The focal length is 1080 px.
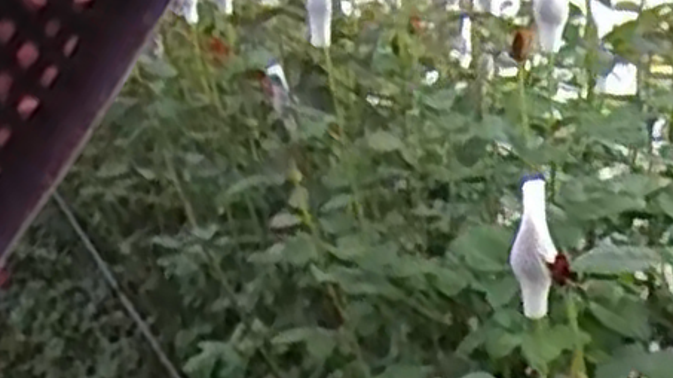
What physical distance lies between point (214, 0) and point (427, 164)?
577 millimetres

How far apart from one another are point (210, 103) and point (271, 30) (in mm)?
376

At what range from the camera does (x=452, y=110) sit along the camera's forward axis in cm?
117.2

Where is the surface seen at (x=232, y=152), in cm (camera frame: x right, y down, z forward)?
(-17.6, -6.2, 184.3)

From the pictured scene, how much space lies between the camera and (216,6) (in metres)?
1.76

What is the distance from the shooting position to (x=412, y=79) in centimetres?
135.0

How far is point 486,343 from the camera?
1021mm

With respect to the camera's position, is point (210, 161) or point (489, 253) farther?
point (210, 161)

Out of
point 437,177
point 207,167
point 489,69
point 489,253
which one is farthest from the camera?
point 207,167

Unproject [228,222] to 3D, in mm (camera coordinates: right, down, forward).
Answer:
(-176, 54, 1766)

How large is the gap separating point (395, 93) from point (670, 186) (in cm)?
45.2

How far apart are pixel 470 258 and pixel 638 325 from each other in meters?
0.17

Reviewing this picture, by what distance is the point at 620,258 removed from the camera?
2.251ft

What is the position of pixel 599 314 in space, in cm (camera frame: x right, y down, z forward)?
(23.9, 11.4, 96.8)

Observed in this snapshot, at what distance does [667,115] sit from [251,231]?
88.2 cm

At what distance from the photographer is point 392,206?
1390 mm

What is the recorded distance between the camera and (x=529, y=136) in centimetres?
89.5

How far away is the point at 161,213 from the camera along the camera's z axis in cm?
267.5

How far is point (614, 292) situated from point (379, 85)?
0.47m

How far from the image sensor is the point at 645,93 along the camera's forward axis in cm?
106.3

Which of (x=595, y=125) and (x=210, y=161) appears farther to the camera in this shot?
(x=210, y=161)

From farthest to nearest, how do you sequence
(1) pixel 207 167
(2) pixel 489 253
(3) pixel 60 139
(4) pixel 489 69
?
(1) pixel 207 167
(4) pixel 489 69
(2) pixel 489 253
(3) pixel 60 139

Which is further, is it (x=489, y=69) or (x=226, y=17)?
(x=226, y=17)
